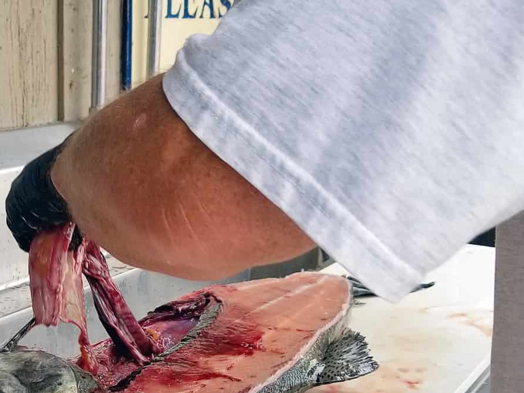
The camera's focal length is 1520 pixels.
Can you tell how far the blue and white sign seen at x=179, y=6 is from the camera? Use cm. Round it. 275 centimeters, roughly.
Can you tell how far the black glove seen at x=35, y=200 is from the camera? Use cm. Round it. 158 centimeters, roughly.
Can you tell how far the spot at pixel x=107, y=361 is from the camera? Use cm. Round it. 190 centimeters, roughly.
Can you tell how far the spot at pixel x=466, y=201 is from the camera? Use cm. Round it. 109 centimeters, roughly.
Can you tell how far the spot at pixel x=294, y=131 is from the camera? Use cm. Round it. 111 centimeters, roughly.
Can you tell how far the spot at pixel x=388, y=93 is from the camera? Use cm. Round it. 108 centimeters, roughly.
